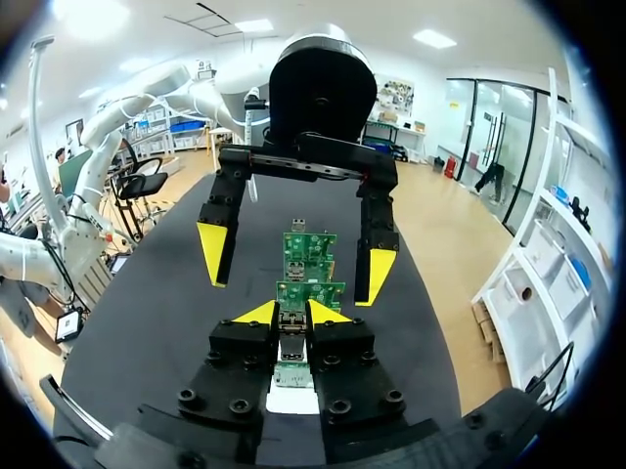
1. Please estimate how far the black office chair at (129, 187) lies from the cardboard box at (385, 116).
436.7 centimetres
